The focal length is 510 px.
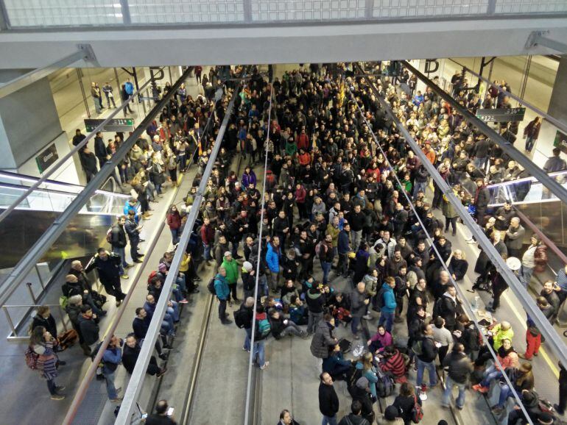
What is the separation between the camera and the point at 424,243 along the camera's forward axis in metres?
10.8

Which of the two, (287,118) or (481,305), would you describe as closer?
(481,305)

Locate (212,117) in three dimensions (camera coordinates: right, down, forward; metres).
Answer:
(-2.67, -3.58, 19.03)

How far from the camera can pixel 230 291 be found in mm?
11062

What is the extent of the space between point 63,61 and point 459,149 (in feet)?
40.3

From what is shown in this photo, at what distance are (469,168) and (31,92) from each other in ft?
35.8

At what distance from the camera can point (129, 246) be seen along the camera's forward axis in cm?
1317

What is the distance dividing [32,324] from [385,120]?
526 inches

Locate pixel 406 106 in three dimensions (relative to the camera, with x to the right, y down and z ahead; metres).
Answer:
(5.04, -4.31, 20.72)

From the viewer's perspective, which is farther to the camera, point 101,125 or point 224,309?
point 224,309

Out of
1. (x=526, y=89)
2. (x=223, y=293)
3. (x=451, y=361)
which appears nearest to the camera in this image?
(x=451, y=361)

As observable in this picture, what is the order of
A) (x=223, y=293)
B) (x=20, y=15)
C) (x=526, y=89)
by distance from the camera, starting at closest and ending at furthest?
1. (x=20, y=15)
2. (x=223, y=293)
3. (x=526, y=89)

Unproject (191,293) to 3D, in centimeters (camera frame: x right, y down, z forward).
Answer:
(-209, 184, 1148)

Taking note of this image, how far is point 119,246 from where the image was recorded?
11.3 m

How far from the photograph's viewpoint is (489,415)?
27.4 feet

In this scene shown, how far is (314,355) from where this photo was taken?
8.79 metres

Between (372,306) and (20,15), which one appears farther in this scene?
(372,306)

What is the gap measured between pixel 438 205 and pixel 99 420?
10324mm

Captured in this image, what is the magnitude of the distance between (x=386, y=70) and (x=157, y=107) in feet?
30.9

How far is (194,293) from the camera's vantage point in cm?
1151

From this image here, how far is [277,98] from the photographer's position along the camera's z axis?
20641mm

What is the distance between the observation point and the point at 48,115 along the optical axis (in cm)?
1081

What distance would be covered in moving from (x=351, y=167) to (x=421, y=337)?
21.8 feet
